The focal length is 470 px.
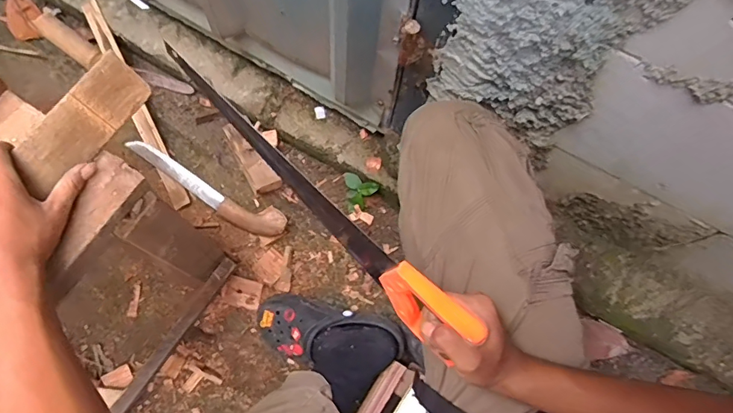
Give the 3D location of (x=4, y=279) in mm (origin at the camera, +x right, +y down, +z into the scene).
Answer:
(-289, 58, 358)

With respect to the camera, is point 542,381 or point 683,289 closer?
point 542,381

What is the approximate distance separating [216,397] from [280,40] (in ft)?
2.038

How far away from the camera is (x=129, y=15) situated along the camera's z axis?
0.958m

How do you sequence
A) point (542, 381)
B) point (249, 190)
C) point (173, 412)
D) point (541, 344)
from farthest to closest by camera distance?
point (249, 190) > point (173, 412) > point (541, 344) > point (542, 381)

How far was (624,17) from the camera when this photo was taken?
461 mm

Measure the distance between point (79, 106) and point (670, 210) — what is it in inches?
28.97

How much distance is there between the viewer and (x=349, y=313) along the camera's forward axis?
776mm

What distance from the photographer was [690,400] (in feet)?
1.375

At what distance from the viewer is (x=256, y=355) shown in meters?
0.826

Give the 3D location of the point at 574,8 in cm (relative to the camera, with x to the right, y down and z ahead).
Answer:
(19.6, -18.8, 46.8)

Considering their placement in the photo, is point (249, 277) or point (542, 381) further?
point (249, 277)

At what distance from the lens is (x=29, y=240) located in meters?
0.380

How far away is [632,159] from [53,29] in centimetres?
111.6

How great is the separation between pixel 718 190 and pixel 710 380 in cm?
41.7

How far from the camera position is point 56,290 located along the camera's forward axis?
42.0cm

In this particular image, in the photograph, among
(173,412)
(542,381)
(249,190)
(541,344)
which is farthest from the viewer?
(249,190)

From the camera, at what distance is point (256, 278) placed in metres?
0.862

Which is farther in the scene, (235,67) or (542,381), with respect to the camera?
(235,67)

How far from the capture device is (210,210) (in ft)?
2.943

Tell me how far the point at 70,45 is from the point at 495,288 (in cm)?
99.5

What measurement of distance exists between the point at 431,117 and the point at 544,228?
0.175m

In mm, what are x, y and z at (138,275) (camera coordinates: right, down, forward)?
(-429, 129, 859)
